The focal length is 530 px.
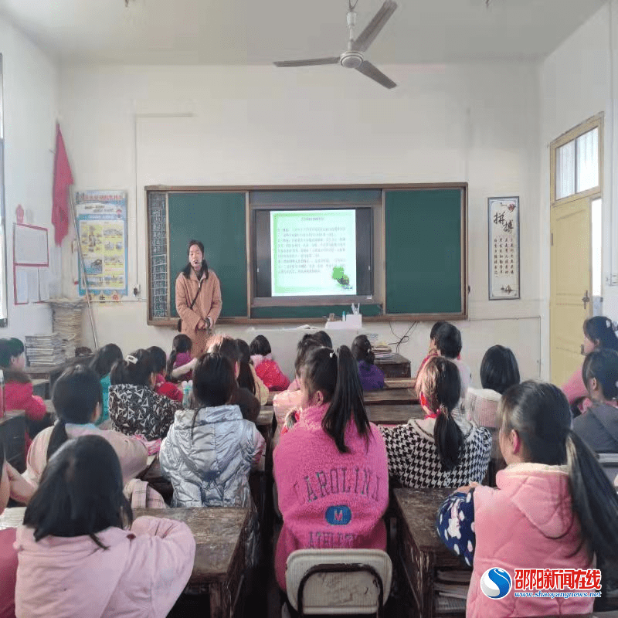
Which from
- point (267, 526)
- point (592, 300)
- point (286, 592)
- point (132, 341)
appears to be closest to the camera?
point (286, 592)

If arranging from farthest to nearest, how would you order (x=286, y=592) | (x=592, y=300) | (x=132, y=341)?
(x=132, y=341) → (x=592, y=300) → (x=286, y=592)

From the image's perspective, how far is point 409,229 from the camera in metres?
5.79

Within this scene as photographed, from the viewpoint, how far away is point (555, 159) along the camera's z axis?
5559 millimetres

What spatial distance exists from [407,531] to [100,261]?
5.16 m

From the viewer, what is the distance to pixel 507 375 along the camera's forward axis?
2.49 m

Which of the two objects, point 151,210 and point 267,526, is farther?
point 151,210

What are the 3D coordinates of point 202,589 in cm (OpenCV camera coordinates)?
(-24, 64, 121)

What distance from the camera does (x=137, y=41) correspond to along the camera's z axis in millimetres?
5172

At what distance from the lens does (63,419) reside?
1688 millimetres

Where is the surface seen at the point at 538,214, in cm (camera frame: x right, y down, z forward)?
(255, -106, 590)

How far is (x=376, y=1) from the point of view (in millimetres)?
4488

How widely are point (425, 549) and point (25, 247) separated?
192 inches

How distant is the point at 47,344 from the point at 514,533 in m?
4.60

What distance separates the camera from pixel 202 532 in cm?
132

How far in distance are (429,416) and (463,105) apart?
16.3ft

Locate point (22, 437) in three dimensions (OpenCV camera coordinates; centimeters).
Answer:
(-162, 73, 299)

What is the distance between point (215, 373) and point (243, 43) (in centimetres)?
450

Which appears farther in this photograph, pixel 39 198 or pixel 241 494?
pixel 39 198

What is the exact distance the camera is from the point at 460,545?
1.16 m

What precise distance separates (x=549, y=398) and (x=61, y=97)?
6.11m

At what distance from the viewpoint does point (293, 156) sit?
5.76m

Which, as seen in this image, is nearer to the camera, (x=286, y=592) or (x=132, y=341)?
(x=286, y=592)
